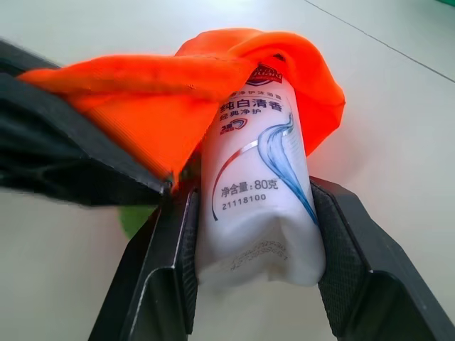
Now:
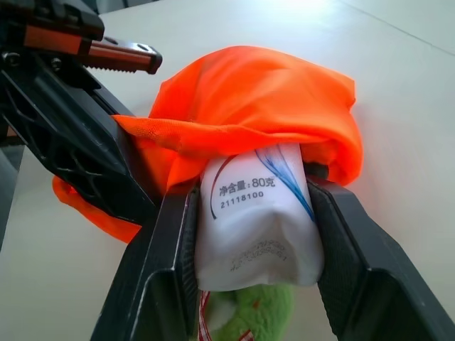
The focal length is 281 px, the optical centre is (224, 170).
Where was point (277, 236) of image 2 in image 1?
moved
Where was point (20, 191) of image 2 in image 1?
out of view
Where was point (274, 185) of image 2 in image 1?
moved
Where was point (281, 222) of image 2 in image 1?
moved
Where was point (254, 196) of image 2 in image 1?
moved
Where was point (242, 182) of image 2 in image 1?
moved
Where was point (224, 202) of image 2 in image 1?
moved
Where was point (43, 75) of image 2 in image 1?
out of view
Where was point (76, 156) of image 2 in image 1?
moved
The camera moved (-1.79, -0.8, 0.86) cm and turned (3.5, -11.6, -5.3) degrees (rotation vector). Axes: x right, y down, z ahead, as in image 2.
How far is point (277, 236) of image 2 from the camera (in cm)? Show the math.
In image 1: it moved, so can't triangulate
Estimated depth ≈ 7.2 cm
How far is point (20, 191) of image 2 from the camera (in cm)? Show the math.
In image 1: out of view, so can't triangulate
Estimated depth ≈ 21.6 cm
